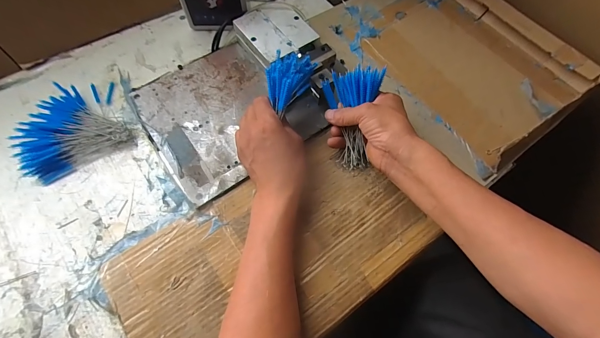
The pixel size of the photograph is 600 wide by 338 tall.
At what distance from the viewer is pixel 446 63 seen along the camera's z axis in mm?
508

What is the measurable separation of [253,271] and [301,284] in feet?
0.248

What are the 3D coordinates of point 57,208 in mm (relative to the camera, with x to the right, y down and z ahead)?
(-324, 53, 393)

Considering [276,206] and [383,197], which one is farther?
[383,197]

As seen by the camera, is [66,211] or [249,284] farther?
[66,211]

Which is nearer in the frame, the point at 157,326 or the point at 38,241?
the point at 157,326

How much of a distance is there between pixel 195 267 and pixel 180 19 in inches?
17.85

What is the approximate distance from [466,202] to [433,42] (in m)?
0.362

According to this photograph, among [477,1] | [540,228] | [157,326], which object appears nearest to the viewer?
[540,228]

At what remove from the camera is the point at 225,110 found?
0.451 m

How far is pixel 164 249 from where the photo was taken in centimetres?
36.8

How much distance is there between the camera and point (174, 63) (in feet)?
1.653

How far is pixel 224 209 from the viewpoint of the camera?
39.3 centimetres

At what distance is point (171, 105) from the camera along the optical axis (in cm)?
45.3

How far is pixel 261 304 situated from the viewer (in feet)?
0.957

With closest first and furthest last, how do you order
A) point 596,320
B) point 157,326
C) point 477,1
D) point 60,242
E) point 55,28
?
1. point 596,320
2. point 157,326
3. point 60,242
4. point 55,28
5. point 477,1

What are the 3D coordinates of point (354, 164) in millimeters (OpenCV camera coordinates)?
(76, -6, 412)

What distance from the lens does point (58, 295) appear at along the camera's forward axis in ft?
1.141

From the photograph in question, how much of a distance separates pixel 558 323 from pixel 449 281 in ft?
0.543

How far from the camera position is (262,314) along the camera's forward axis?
0.286 m

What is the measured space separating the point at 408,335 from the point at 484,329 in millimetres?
98

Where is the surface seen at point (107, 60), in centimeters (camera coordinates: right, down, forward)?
(-33.0, -18.6, 50.4)

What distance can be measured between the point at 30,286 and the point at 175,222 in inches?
6.95
